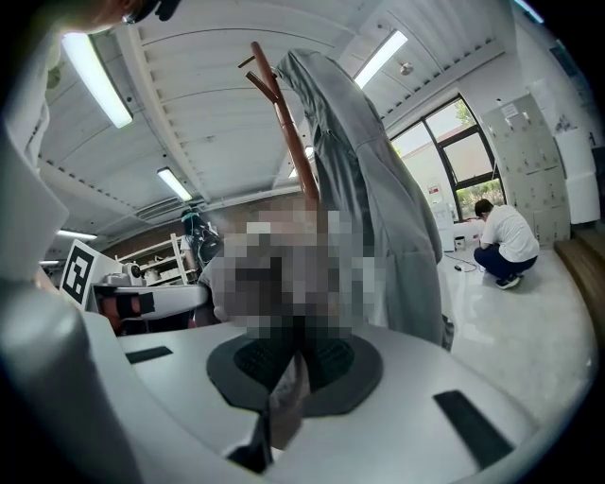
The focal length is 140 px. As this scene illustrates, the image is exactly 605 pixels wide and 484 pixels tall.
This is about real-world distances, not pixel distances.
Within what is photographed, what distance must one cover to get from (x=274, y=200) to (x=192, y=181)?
230.3 centimetres

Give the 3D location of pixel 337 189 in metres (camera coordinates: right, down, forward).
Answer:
(0.052, -0.079, 0.211)

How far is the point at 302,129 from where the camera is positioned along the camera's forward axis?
215.1 cm

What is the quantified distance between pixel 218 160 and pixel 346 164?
3131 millimetres

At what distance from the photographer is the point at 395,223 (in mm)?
155

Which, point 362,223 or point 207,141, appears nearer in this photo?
point 362,223

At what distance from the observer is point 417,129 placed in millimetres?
2043

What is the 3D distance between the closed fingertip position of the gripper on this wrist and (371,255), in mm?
132

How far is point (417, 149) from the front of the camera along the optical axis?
222.4 cm

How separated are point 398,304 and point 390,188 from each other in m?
0.15

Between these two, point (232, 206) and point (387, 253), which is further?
point (232, 206)

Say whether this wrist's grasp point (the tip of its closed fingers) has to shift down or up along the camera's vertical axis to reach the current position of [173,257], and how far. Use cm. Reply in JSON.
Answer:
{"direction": "down", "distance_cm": 38.9}

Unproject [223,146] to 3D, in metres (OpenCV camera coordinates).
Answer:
(-1.416, -1.655, 2.074)

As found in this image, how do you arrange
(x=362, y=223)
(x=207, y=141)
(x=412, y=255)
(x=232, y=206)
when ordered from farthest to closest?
(x=232, y=206) → (x=207, y=141) → (x=362, y=223) → (x=412, y=255)

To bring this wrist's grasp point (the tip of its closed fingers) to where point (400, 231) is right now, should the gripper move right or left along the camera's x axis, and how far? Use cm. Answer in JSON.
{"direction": "right", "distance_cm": 12.4}

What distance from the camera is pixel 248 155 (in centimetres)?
258.8

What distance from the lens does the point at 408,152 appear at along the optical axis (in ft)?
7.93

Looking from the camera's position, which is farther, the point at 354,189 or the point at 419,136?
the point at 419,136

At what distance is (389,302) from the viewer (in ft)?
0.54

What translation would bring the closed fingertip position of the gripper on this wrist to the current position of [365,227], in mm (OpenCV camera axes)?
(93, -71, 83)

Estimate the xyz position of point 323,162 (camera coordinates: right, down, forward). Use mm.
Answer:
(32, -124, 210)

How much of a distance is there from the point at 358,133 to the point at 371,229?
0.14 meters

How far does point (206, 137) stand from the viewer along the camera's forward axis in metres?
1.70

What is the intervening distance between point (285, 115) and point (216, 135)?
246.1 cm

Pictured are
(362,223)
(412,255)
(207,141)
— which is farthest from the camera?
(207,141)

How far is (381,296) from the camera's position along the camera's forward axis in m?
0.17

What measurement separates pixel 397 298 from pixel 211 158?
3.23 meters
